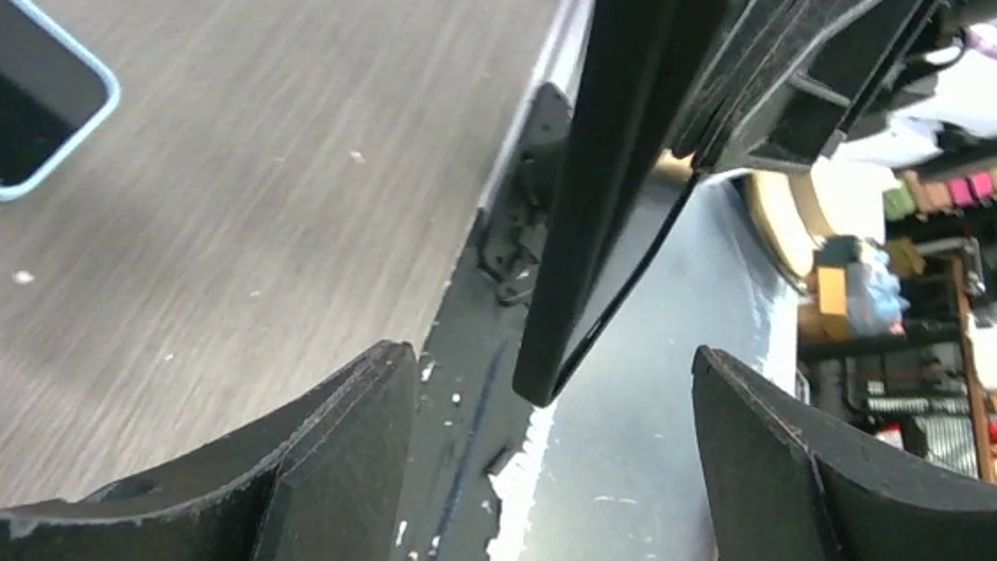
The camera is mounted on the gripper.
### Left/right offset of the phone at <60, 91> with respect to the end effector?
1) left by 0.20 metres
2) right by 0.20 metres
1) left by 0.20 metres

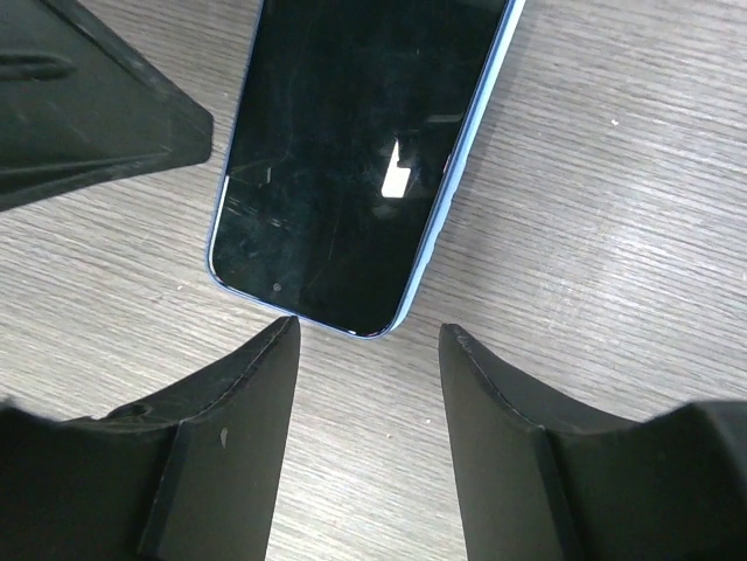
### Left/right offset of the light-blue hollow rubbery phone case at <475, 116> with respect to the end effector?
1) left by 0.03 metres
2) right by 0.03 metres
2) right by 0.03 metres

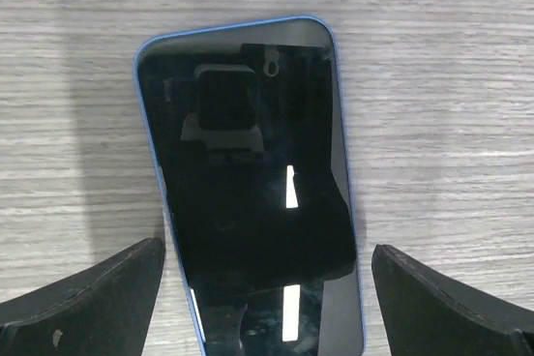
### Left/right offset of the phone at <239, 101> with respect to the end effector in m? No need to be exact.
left by 0.01 metres

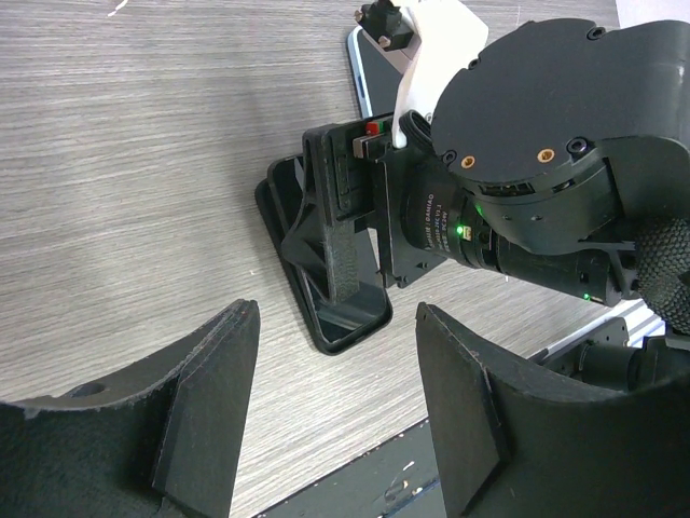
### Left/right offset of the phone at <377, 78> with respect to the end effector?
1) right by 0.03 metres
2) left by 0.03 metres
1) right by 0.03 metres

